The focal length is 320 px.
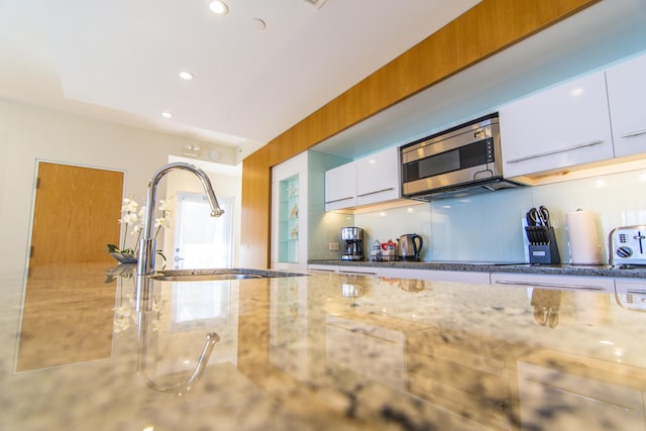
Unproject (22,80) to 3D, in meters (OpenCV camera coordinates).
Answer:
(-2.79, -1.25, 2.95)

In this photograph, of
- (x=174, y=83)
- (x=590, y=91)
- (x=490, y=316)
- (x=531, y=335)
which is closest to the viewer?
(x=531, y=335)

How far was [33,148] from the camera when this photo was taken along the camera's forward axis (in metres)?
3.44

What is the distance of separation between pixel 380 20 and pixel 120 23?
148 cm

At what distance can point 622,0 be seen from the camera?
128 centimetres

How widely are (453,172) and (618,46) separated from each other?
942 millimetres

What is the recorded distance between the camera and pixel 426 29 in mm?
1833

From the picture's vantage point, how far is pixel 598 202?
1680 millimetres

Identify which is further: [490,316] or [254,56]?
[254,56]

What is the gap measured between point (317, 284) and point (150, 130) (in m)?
4.25

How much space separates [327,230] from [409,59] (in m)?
1.61

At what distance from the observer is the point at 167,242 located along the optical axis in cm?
480

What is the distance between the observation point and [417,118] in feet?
7.63

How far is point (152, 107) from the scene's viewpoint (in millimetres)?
2865

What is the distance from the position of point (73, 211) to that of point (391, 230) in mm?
3526

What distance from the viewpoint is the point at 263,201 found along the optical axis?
360 cm

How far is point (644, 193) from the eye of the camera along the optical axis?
1.54 meters

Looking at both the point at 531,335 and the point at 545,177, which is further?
the point at 545,177

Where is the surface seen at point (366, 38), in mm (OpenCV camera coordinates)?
(266, -1071, 1928)

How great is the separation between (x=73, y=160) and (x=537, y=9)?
4.41m

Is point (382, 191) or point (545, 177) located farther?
point (382, 191)

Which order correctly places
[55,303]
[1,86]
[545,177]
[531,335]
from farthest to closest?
1. [1,86]
2. [545,177]
3. [55,303]
4. [531,335]

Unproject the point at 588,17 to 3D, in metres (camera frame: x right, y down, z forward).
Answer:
(1.13, -0.84, 1.35)
